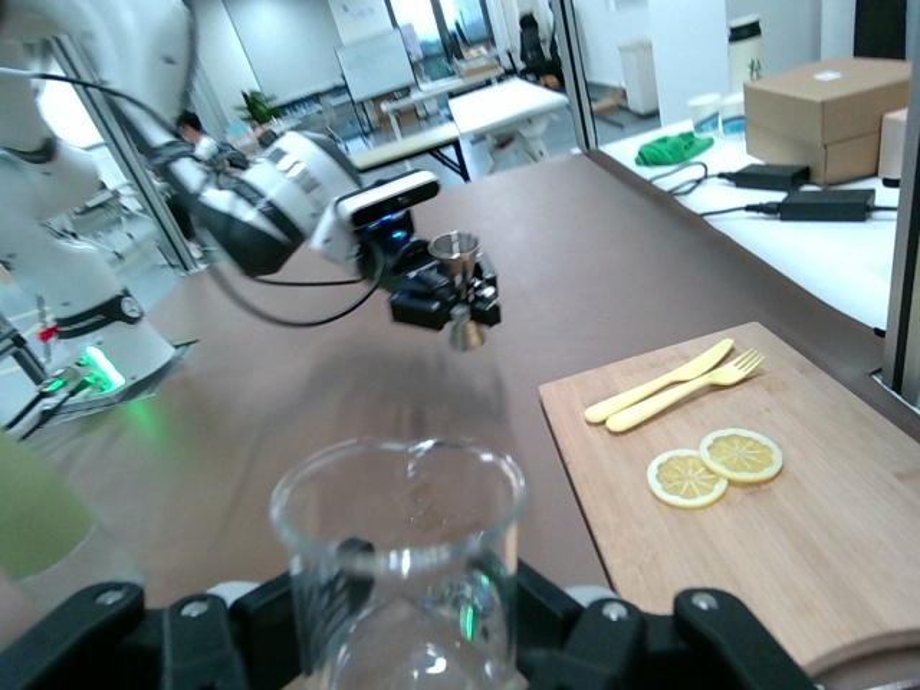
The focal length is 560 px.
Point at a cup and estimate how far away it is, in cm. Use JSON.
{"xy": [397, 531], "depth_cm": 15.3}
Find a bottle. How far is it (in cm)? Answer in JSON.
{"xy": [59, 552], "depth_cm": 45.1}
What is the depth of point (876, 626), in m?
0.301
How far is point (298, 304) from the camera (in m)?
1.084
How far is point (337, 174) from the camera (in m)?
0.598
